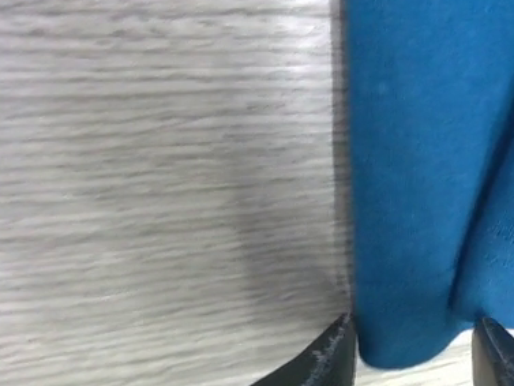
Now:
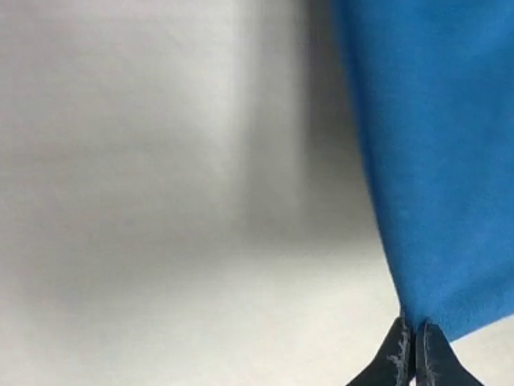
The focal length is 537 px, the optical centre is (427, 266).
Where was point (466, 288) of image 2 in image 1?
moved
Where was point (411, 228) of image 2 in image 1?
moved
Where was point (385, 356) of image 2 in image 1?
on the gripper
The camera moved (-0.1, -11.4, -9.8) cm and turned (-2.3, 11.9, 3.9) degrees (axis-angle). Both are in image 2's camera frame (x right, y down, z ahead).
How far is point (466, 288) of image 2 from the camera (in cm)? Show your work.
In image 1: it moved, so can't triangulate
Depth ≈ 15.9 cm
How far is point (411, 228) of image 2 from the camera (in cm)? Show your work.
In image 1: it moved, so can't triangulate
Depth ≈ 15.2 cm
